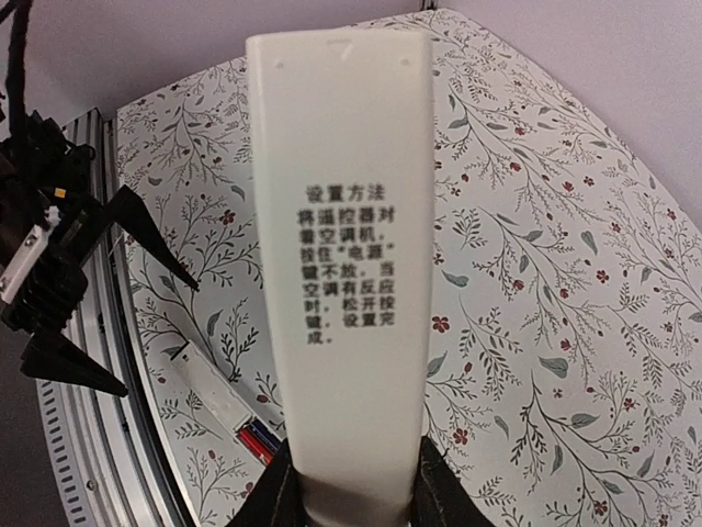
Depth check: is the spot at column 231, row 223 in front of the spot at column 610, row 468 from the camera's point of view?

no

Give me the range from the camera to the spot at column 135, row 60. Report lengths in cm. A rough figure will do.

53

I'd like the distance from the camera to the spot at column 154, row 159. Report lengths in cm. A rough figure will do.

46

